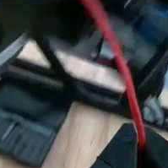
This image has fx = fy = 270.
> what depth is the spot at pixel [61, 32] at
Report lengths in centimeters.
20.0 centimeters
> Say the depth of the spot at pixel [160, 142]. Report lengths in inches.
3.4 inches
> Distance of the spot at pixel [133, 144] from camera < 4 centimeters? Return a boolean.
false
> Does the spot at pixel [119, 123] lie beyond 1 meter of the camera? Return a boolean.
false
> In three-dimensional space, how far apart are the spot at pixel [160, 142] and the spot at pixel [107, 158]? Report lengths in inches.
0.8 inches
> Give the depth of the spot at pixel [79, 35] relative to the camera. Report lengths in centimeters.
20.1 centimeters
